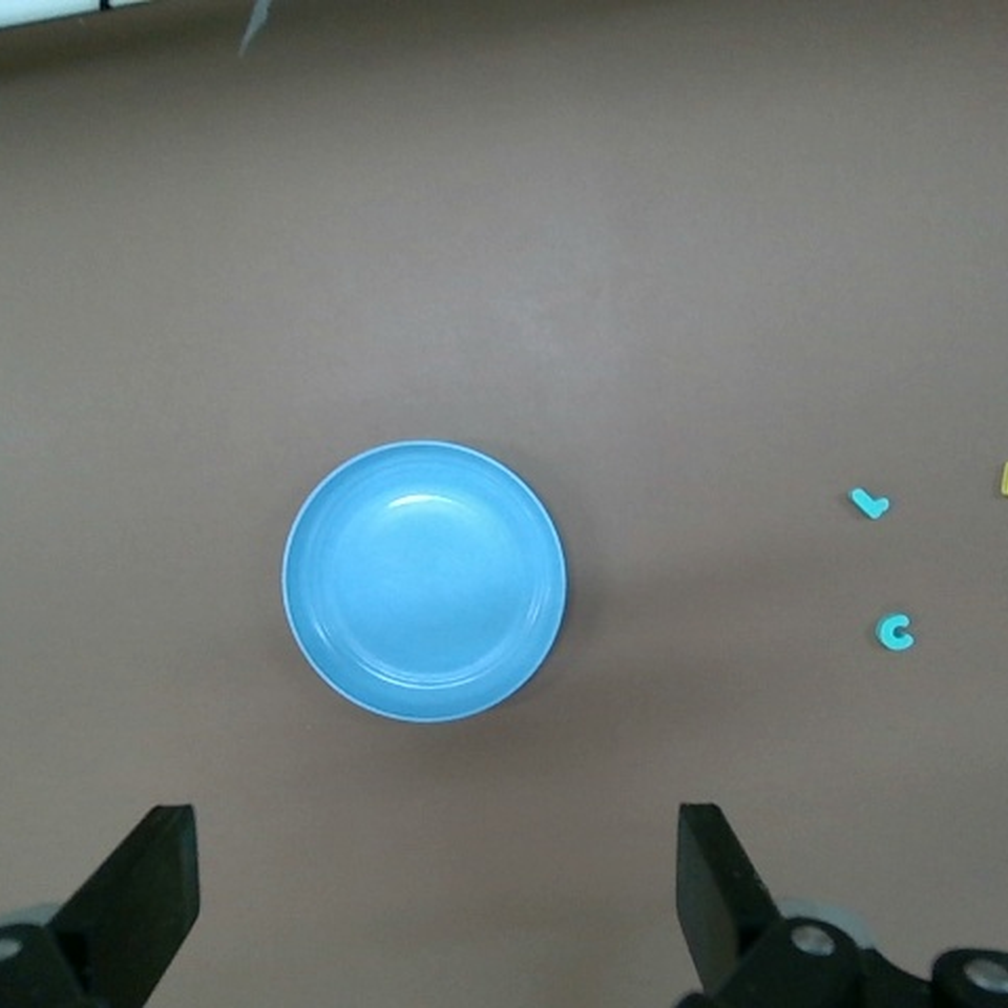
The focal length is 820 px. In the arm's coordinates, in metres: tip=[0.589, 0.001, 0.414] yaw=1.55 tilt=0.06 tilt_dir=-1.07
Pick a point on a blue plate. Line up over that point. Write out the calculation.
Blue plate: pixel (425, 582)
Spot straight below the gripper: (509, 531)
Error right in the image ≈ -0.061 m
Error up in the image ≈ -0.036 m
Image right, in the arm's axes = (cos(yaw), sin(yaw)) = (cos(1.55), sin(1.55)) = (0.021, 1.000)
Image up, in the arm's axes = (-sin(yaw), cos(yaw)) = (-1.000, 0.021)
Move = error right × image right + error up × image up = -0.061 × (0.021, 1.000) + (-0.036) × (-1.000, 0.021) = (0.035, -0.062) m
Target = tip + move = (0.589, 0.001) + (0.035, -0.062) = (0.624, -0.061) m
Distance to move = √(0.035² + (-0.062)²) = 0.071 m
Already lined up (within 0.02 m)? 0.071 ≥ 0.02, so no
